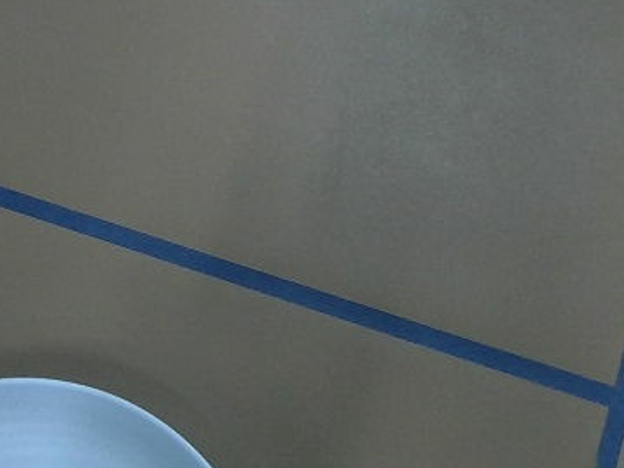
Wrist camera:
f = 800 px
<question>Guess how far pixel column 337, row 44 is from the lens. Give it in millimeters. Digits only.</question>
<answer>423</answer>
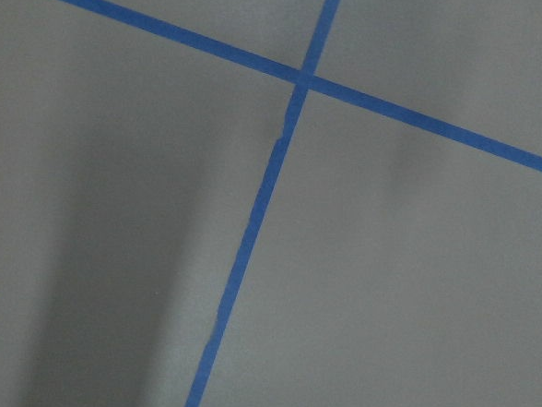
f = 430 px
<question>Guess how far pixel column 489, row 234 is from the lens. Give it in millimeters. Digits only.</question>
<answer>320</answer>
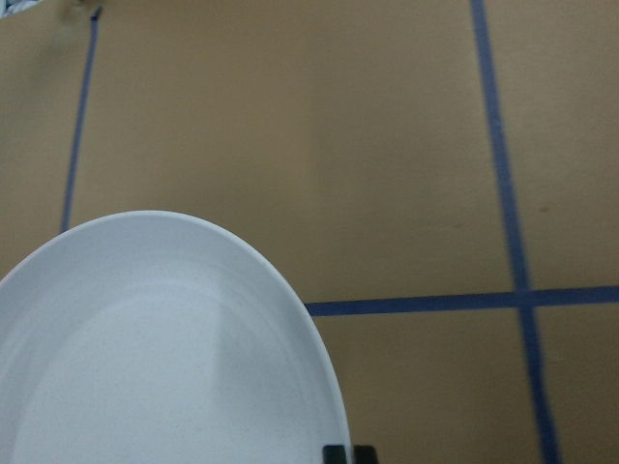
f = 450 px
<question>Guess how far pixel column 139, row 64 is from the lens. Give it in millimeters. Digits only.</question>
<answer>455</answer>
